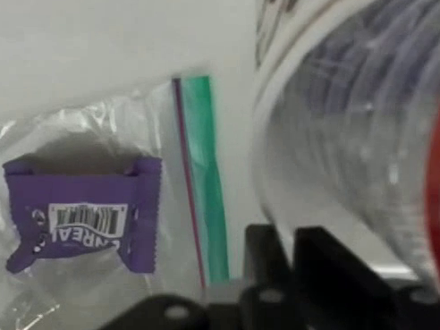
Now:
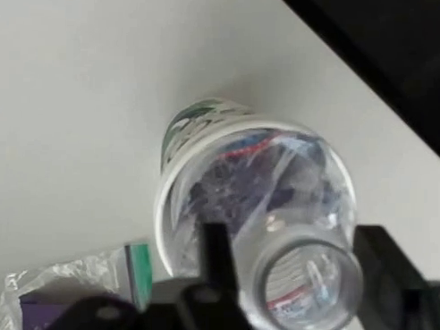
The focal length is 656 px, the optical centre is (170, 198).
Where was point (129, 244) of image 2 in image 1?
[179, 77]
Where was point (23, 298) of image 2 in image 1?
[10, 166]
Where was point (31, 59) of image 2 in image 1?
out of view
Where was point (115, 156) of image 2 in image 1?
out of view
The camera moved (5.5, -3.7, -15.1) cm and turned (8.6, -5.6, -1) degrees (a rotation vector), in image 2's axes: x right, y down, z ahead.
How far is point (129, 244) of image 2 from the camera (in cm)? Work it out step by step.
In image 1: (179, 77)
Lens distortion: small
Corrected for the turn = (179, 77) rotated by (-8.6, 5.6, 1) degrees = (244, 177)
Disparity in x = 244 - 129 = 115 px
Pixels from centre = 244 - 170 = 74 px
Depth = (focal length * move right - pixels from centre * move ahead) / disparity = (656 * 5.5 - 74 * (-15.1)) / 115 = (3608 - (-1117.4)) / 115 = 4725.4 / 115 = 41.1 cm
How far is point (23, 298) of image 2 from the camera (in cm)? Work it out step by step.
In image 1: (10, 166)
Lens distortion: small
Corrected for the turn = (10, 166) rotated by (-8.6, 5.6, 1) degrees = (76, 262)
Disparity in x = 76 - 23 = 53 px
Pixels from centre = 76 - 170 = -94 px
Depth = (focal length * move right - pixels from centre * move ahead) / disparity = (656 * 5.5 - (-94) * (-15.1)) / 53 = (3608 - 1419.4) / 53 = 2188.6 / 53 = 41.3 cm
